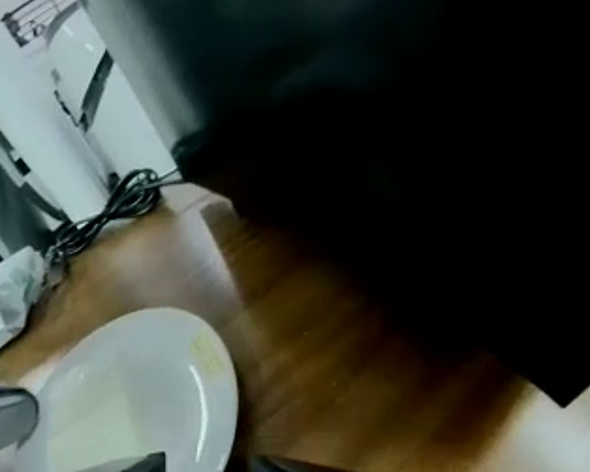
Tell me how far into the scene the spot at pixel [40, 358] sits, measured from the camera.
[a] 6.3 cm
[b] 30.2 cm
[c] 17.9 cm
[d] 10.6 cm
[c]
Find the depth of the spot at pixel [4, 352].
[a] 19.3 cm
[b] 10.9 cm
[a]
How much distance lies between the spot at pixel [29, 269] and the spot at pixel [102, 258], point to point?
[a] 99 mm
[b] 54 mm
[a]
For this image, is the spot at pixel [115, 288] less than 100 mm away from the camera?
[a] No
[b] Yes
[a]
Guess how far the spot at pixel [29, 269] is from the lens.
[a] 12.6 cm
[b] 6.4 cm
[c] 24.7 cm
[c]
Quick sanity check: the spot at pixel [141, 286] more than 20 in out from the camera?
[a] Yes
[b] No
[b]
